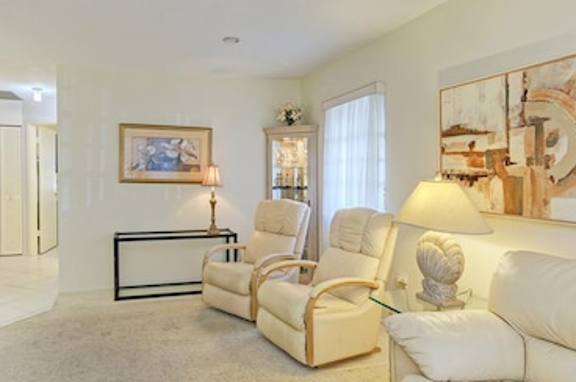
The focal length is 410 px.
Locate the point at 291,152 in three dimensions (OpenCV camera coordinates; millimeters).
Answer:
(12, -465, 4951)

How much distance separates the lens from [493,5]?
259 cm

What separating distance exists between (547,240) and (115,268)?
144 inches

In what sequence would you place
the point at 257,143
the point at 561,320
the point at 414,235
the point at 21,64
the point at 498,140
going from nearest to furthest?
the point at 561,320 < the point at 498,140 < the point at 414,235 < the point at 21,64 < the point at 257,143

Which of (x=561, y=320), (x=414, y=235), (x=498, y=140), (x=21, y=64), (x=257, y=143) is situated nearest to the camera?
(x=561, y=320)

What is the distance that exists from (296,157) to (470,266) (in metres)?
2.50

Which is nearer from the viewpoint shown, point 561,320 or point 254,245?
point 561,320

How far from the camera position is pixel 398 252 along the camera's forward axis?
342 cm

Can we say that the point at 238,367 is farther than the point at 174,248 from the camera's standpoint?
No

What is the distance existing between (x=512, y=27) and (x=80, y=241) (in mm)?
4232

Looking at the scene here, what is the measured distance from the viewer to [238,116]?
4974 millimetres

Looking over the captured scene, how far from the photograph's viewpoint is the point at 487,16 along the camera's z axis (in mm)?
2635

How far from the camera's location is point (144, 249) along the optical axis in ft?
14.9

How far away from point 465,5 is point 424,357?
219cm

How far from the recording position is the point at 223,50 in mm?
3797

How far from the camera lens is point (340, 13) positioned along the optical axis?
9.92ft

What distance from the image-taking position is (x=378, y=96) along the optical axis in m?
3.67

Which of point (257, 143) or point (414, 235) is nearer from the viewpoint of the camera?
point (414, 235)

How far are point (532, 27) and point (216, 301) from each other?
308 cm

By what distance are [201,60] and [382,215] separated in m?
2.37

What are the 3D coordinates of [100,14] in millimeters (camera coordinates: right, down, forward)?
(-1377, -1291, 2805)

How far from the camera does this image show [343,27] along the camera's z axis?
10.9ft

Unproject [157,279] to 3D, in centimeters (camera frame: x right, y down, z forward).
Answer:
(-152, 101, 461)
